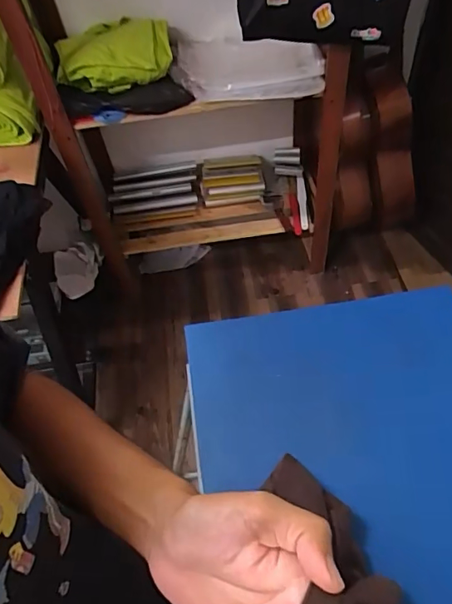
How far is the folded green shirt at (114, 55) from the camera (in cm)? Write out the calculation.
Edge pixels: (57, 71), (170, 42)
Physical span ≈ 32.0 cm
Span in the image = √((170 - 57)² + (71 - 42)²) = 117 px
Focal length ≈ 470 px
Distance = focal length × physical span / span in the image = 470 × 32.0 / 117 = 128.5 cm
